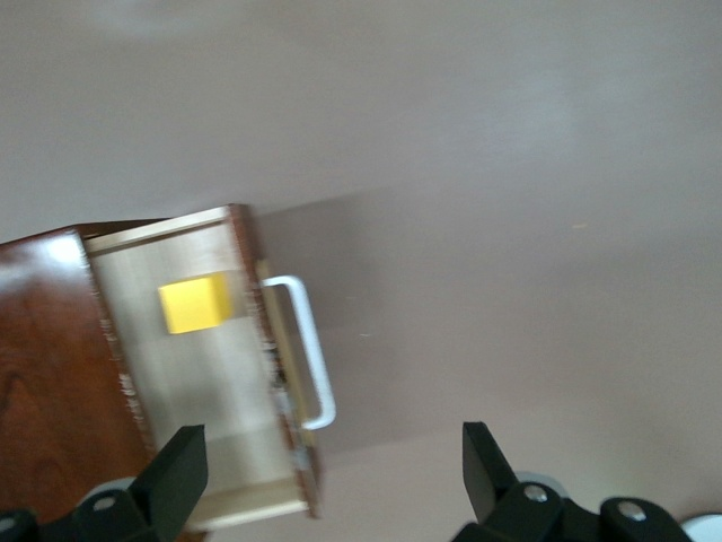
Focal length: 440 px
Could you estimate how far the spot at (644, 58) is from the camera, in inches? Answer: 20.9 inches
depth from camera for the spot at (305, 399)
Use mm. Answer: 613 millimeters
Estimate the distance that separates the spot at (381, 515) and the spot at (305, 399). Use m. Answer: 0.212 meters
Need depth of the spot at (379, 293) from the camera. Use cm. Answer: 58.6 centimeters
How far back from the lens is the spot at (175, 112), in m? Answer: 0.556 meters
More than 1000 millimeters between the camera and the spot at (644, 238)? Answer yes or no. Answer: no
